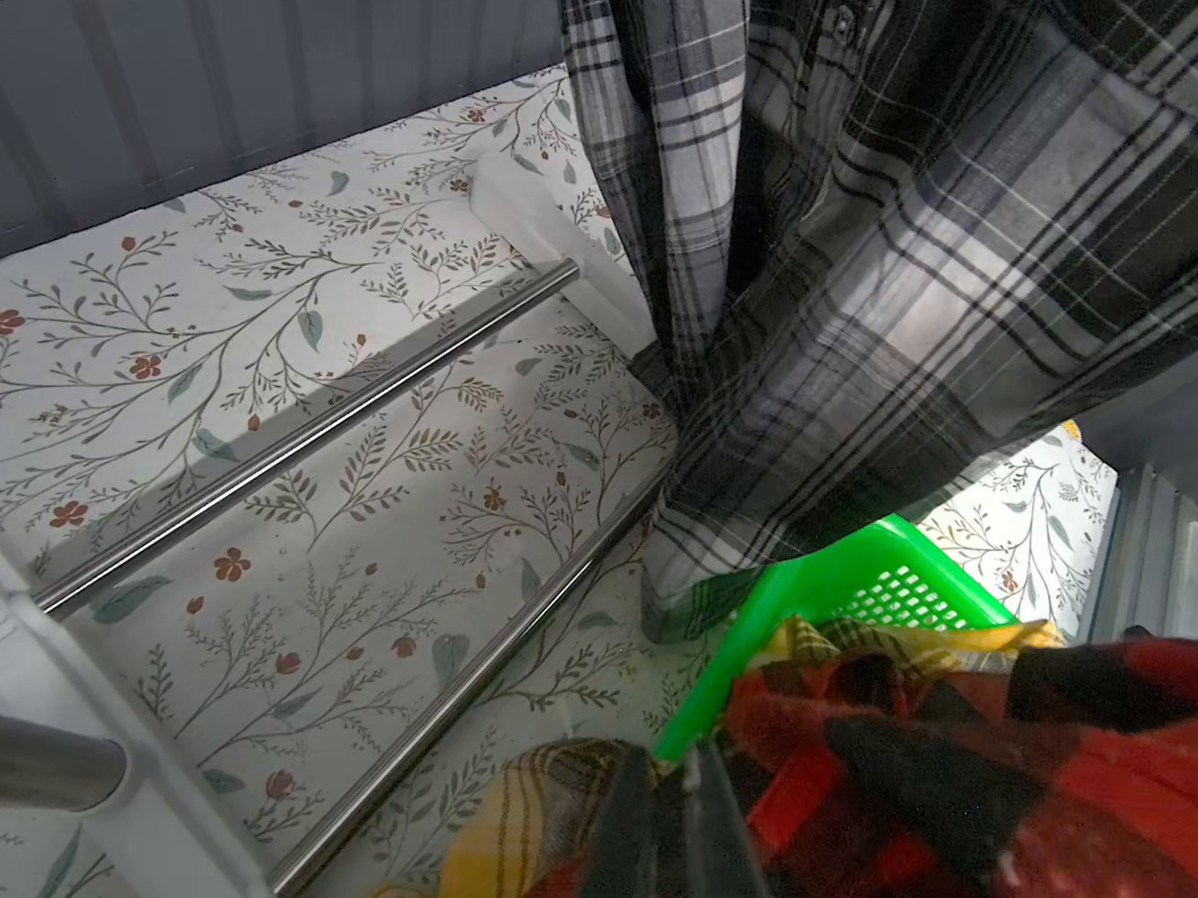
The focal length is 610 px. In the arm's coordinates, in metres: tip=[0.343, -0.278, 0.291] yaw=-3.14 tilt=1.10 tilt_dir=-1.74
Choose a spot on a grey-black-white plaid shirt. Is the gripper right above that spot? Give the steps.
Grey-black-white plaid shirt: at (983, 132)
Where the gripper would land: (494, 848)
Offset right in the picture ≈ 0.071 m
Offset up in the picture ≈ 0.134 m
Picture right, in the arm's axes = (cos(yaw), sin(yaw)) = (cos(-3.14), sin(-3.14)) = (-1.000, -0.002)
Picture up, in the arm's axes = (-sin(yaw), cos(yaw)) = (0.002, -1.000)
Move = offset right × picture right + offset up × picture up = 0.071 × (-1.000, -0.002) + 0.134 × (0.002, -1.000) = (-0.071, -0.134) m
Target = tip + move = (0.343, -0.278) + (-0.071, -0.134) = (0.272, -0.412) m
Length of the move = √((-0.071)² + (-0.134)²) = 0.152 m
Lined up (within 0.02 m)? 0.152 ≥ 0.02, so no
